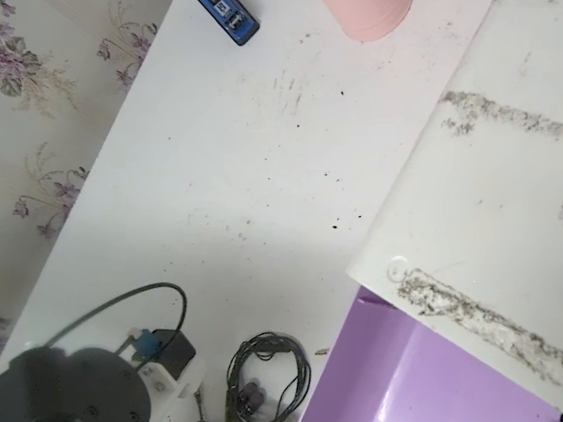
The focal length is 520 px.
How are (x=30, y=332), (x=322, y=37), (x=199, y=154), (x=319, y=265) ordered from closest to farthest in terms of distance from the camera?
(x=319, y=265)
(x=322, y=37)
(x=199, y=154)
(x=30, y=332)

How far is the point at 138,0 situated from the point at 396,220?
2.504 feet

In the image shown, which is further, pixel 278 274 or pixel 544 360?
pixel 278 274

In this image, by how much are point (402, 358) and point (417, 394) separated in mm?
18

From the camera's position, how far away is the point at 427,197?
0.195m

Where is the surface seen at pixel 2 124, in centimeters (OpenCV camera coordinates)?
(-31.7, -9.6, 77.5)

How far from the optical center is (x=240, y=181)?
61.2 cm

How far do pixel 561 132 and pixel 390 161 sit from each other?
1.089ft

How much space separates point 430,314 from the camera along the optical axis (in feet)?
0.575

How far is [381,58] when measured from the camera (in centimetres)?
55.7

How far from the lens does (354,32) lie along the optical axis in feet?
1.888

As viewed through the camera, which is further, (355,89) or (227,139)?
(227,139)

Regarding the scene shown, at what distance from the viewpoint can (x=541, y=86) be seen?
17.9 cm

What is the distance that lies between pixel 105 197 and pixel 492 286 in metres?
0.637

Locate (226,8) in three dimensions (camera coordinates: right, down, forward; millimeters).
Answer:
(-56, -227, 686)

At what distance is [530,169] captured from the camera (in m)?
0.171

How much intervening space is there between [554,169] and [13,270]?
763 millimetres

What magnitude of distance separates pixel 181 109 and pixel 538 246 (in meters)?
0.610

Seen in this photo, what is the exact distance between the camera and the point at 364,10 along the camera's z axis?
54.3cm

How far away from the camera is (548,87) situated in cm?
17.7

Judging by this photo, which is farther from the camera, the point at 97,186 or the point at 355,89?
the point at 97,186

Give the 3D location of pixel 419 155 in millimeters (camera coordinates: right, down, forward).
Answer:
(56, -21, 205)

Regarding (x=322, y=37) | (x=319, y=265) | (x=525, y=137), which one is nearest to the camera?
(x=525, y=137)
